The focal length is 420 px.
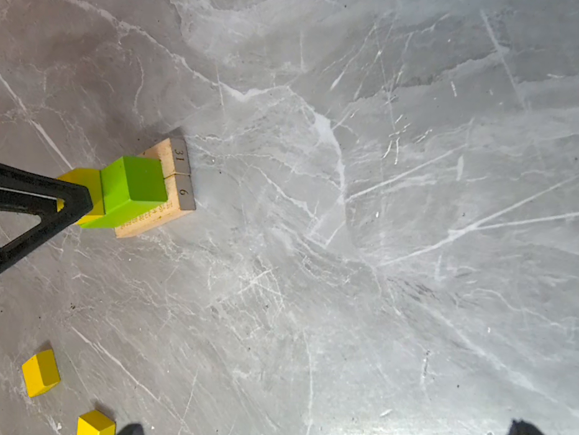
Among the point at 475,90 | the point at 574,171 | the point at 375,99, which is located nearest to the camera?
the point at 574,171

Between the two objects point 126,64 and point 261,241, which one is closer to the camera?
point 261,241

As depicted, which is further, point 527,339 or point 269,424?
point 269,424

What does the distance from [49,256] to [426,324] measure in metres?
0.366

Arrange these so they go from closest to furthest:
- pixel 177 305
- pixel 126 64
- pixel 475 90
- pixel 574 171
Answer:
pixel 574 171, pixel 475 90, pixel 177 305, pixel 126 64

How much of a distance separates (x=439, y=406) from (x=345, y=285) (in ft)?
0.246

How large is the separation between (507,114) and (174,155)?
214 millimetres

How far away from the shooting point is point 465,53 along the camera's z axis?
19.7 cm

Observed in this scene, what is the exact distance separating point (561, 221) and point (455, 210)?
46 mm

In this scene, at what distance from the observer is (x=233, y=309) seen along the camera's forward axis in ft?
0.945

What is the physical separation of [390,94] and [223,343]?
0.617 feet

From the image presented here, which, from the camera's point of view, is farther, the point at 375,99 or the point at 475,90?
the point at 375,99

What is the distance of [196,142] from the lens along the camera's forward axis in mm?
307

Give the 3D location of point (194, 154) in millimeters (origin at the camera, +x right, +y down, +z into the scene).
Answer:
(-67, -43, 308)

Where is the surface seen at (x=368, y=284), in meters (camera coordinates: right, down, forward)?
(0.044, 0.035, 0.230)

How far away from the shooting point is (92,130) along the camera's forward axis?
38.0 centimetres

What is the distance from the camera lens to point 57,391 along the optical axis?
1.367ft

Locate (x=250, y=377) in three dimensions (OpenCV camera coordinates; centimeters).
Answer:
(-2.4, 9.7, 28.0)

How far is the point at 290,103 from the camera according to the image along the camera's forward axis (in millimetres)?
259

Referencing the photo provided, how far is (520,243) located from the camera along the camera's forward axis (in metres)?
0.184

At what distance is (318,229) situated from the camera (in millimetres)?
248

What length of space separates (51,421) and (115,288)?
0.523 ft

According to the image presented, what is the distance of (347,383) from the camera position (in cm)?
23.8
